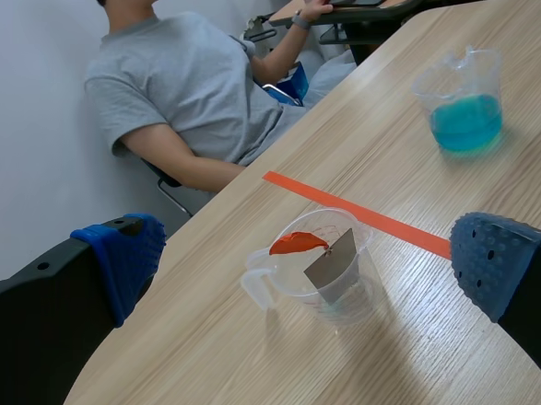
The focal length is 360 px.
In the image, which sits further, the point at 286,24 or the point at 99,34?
the point at 286,24

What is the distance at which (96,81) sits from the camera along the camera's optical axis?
2.884ft

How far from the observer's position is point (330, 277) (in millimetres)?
281

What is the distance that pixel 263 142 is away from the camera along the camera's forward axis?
0.931 meters

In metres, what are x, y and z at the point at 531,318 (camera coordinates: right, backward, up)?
(0.060, -0.080, -0.027)

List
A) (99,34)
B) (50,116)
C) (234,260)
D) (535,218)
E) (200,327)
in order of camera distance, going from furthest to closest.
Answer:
(99,34)
(50,116)
(234,260)
(200,327)
(535,218)

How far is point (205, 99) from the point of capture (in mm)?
895

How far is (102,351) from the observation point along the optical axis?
0.489 meters

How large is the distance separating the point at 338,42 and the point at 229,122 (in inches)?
26.99

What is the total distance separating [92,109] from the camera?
96.8 centimetres

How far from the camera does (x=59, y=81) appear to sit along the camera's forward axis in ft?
2.959

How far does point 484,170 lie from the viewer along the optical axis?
0.396m

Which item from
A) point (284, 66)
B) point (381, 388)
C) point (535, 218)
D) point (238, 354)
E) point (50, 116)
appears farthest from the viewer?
point (284, 66)

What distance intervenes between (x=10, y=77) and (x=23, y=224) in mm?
330

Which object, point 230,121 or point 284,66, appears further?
point 284,66

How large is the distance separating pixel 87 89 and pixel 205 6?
1.675 metres

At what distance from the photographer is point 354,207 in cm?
45.5

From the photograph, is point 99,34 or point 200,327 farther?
point 99,34

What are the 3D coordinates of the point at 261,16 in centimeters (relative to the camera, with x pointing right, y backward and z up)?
(-5.9, -237.6, 121.2)

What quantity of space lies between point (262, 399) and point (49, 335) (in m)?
0.304

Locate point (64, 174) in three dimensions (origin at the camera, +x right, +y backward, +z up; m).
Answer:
(-0.476, -0.848, 0.065)

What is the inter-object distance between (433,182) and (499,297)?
14.20 inches

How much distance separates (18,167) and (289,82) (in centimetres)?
171.9
